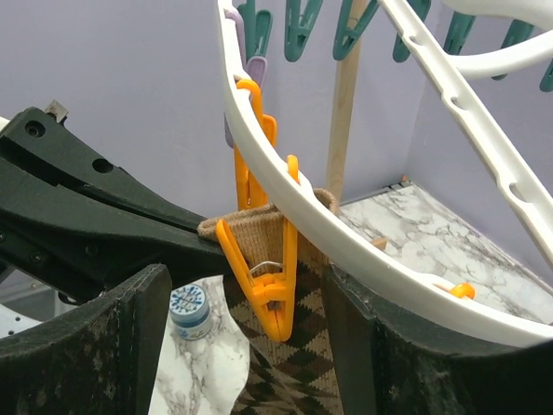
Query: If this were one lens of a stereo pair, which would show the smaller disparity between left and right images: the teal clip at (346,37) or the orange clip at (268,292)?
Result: The teal clip
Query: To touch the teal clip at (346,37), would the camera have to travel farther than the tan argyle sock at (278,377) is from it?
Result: Yes
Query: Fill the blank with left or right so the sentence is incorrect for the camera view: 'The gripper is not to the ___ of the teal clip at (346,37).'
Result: Left
